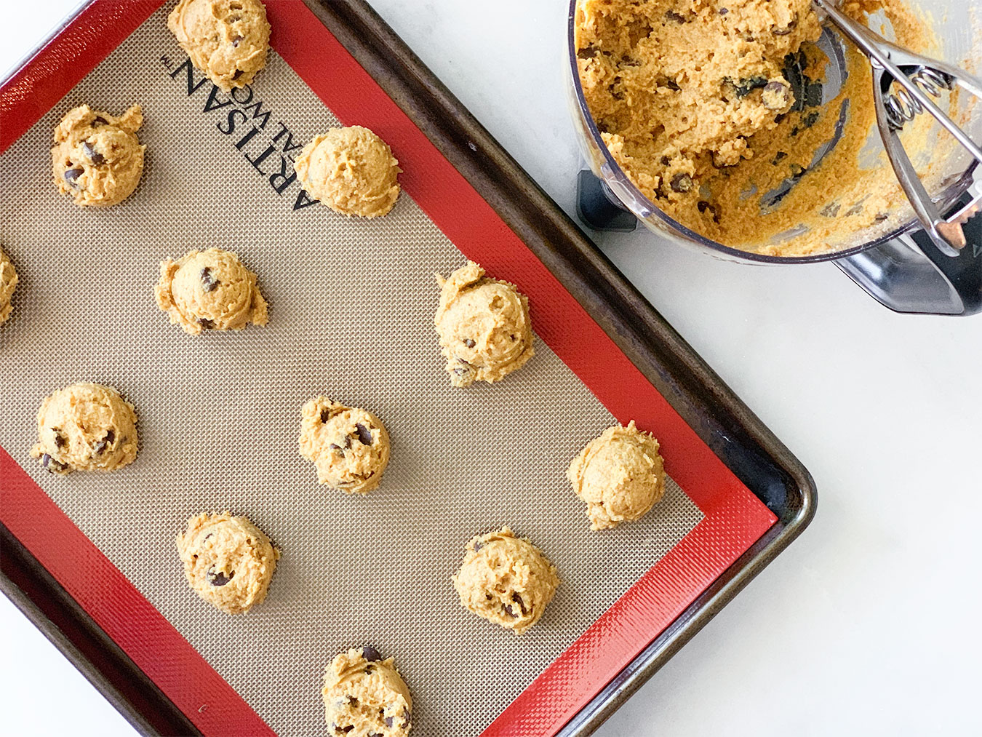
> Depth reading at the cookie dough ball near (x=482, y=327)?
Approx. 521 mm
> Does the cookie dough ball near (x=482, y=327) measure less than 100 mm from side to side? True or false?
True
